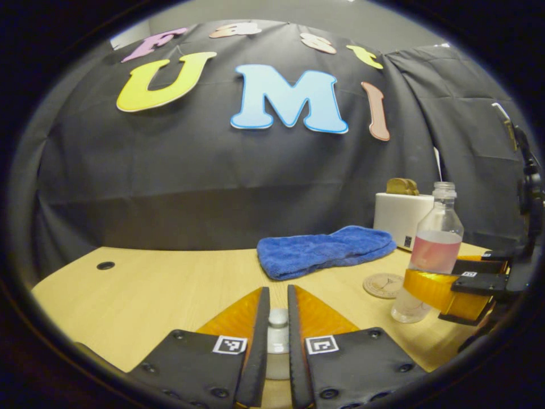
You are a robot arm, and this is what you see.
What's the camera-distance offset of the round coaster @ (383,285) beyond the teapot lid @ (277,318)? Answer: 168 mm
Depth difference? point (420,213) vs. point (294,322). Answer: 281 mm
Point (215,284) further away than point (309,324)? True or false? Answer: true
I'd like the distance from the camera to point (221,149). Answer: 478 mm
